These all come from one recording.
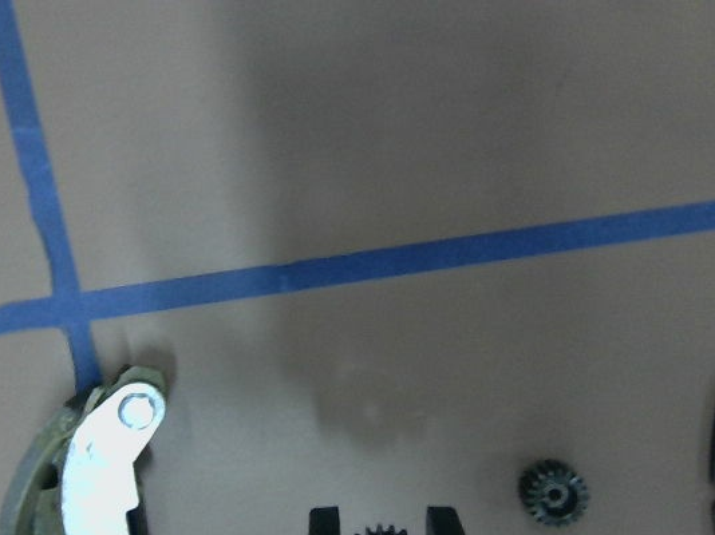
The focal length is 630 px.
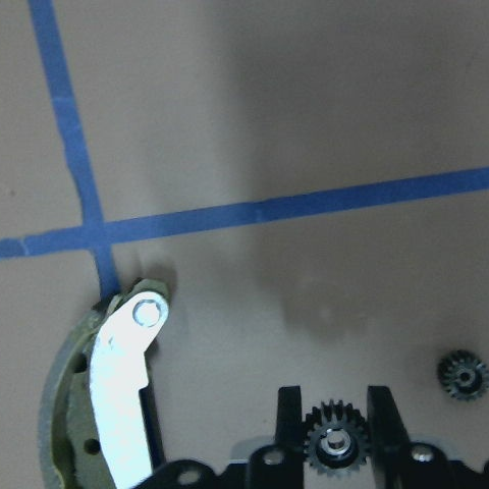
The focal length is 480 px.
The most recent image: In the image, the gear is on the right.
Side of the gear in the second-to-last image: right.
